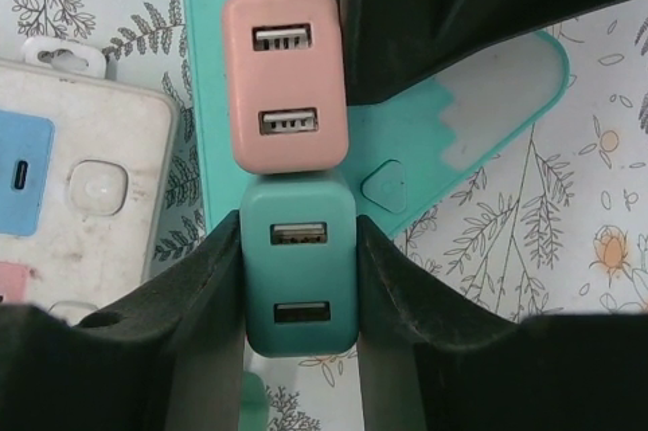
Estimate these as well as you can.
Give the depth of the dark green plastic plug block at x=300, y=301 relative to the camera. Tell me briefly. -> Close to 4.7 inches.
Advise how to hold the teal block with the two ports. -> Grip it gently by its left and right sides, keeping the ports on its face clear.
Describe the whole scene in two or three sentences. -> Dark gripper fingers are closed around a teal block with two USB-style ports, just below a pink block with similar ports. Behind them is a teal board with a pale zigzag-edged section, and a scuffed white panel with a blue patch lies on the left. Everything is on a white surface printed with leaves and flowers.
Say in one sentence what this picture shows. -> A close-up view shows a gripper at work among colourful plastic pieces with USB-style ports on a botanical-print surface.
